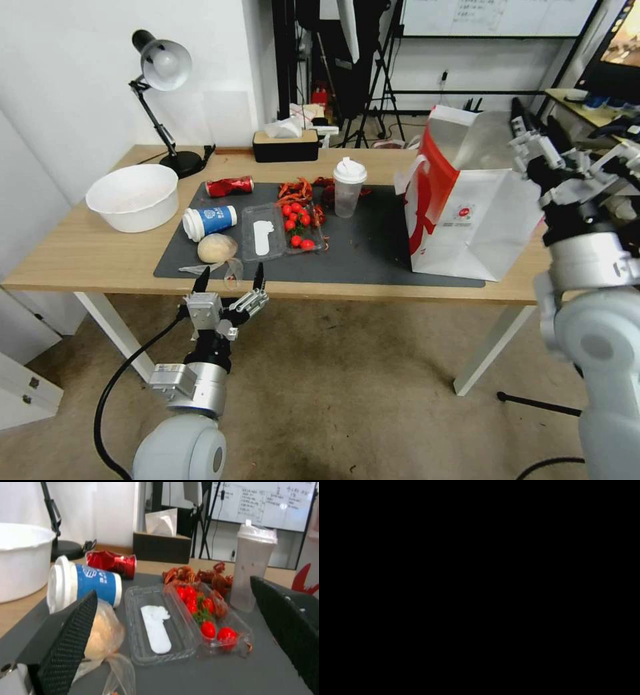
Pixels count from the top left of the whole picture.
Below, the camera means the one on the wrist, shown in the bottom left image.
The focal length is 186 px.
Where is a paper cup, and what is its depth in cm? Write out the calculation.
Position in the image: (85, 584)
Opposite edges: (48, 585), (120, 578)
Apparent size = sqrt((120 - 48)^2 + (585 - 578)^2) = 72 px
True size ≈ 13.3 cm
Depth = focal length * true size / apparent size = 186 * 13.3 / 72 = 34.4 cm
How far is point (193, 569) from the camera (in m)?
0.71
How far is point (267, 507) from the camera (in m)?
2.52
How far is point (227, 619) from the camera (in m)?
0.38
